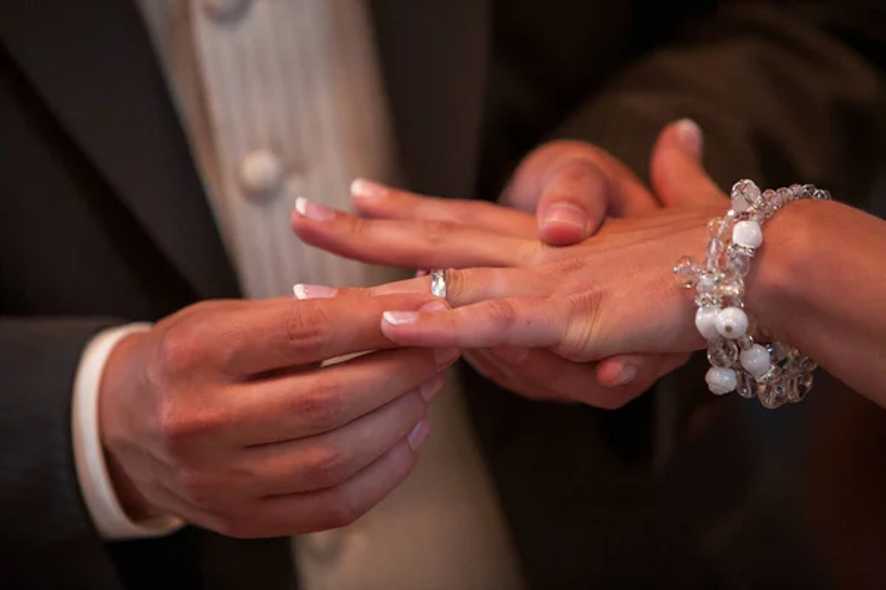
What's the depth to the white shirt cuff?
Answer: 514 mm
Length of the beaded bracelet?
Answer: 81 mm
Between the beaded bracelet seen at (727, 301) and the white shirt cuff seen at (93, 446), what's the distance?
Answer: 252 mm
